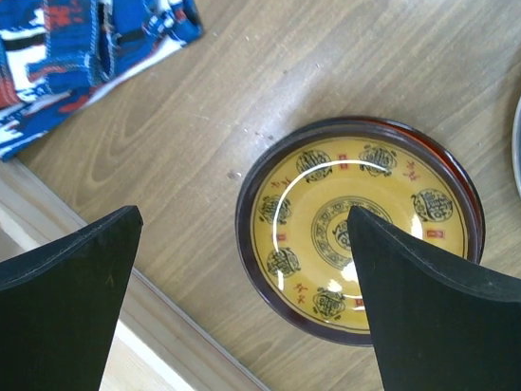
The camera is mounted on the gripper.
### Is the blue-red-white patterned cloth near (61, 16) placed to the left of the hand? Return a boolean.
True

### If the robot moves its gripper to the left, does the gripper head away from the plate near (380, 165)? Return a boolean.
True

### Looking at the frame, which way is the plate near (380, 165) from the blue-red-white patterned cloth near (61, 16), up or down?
Down

